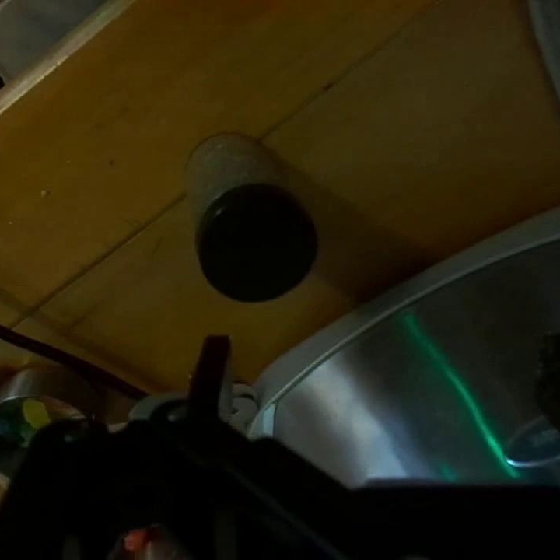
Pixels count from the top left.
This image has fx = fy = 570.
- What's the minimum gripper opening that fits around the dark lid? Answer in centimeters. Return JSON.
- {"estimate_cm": 4.4}
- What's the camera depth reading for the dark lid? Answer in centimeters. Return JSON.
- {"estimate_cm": 20.8}
